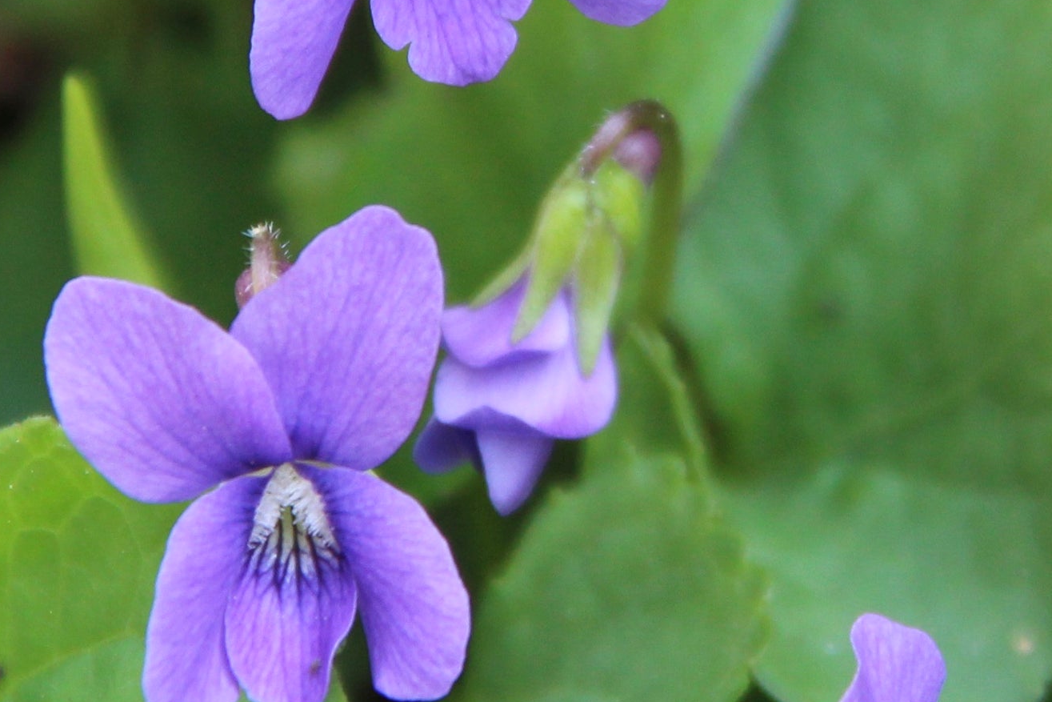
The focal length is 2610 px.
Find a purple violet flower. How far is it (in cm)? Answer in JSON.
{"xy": [273, 472], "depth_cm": 11.2}
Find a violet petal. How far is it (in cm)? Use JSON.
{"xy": [350, 338], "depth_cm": 10.8}
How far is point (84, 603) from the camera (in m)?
0.118
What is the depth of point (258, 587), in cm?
11.2
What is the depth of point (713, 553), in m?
0.130
